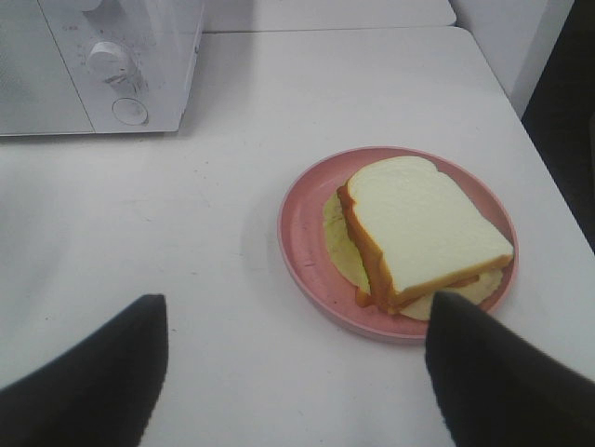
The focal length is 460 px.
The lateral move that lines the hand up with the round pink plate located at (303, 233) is 12 millimeters right.
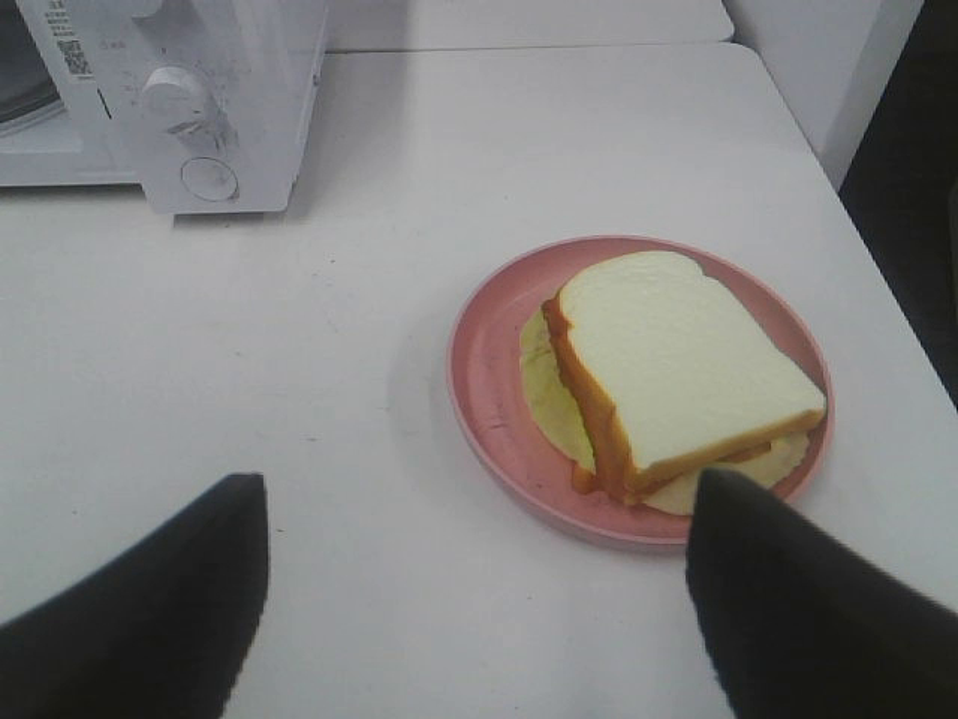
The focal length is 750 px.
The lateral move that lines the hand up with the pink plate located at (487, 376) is 12 millimeters right.
